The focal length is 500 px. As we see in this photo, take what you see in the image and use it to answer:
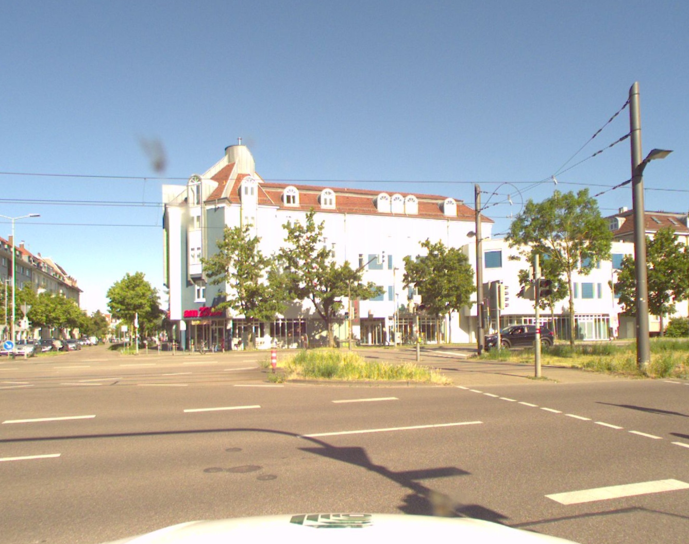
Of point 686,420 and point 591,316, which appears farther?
point 591,316

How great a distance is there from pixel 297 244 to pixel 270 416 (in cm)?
3815

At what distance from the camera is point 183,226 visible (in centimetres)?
4840

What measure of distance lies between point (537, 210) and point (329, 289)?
2838 cm

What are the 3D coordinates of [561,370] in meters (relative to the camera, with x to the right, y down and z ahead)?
(6.83, 3.11, 15.87)

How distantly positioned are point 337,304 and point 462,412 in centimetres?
3456

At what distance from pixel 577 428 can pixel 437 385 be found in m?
5.67

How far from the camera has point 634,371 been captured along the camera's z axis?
1460cm

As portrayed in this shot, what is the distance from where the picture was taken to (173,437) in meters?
6.83

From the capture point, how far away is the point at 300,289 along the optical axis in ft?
154

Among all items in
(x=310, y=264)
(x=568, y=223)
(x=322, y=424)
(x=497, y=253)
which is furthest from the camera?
(x=497, y=253)

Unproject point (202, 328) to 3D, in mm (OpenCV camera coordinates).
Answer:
(-15356, 6057, 52551)

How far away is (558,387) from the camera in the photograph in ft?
39.7

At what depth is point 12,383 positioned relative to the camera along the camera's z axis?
1543cm

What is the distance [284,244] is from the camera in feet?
165

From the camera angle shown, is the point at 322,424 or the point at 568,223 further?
the point at 568,223

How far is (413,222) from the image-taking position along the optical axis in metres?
55.6

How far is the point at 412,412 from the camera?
28.5 ft

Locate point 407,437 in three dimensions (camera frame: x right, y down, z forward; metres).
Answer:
(0.85, 2.24, 6.70)

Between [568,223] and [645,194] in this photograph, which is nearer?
[645,194]

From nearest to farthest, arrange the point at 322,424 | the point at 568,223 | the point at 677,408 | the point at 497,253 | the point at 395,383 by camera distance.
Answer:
1. the point at 322,424
2. the point at 677,408
3. the point at 395,383
4. the point at 568,223
5. the point at 497,253

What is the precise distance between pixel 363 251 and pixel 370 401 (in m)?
43.4

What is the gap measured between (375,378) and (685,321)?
199 ft
